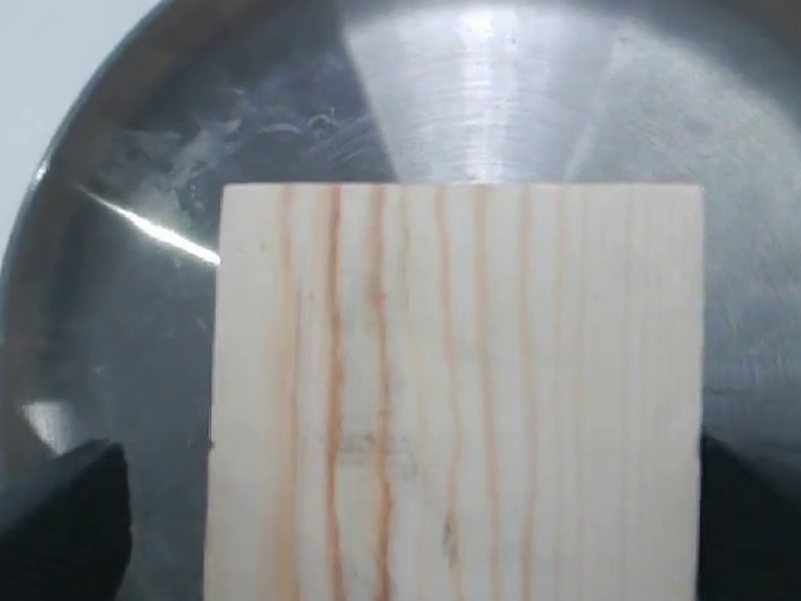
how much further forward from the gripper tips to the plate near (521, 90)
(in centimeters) 10.2
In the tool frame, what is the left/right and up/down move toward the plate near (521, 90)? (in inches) 1.2 right and 2.4 up
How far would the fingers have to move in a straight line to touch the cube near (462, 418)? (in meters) 0.019
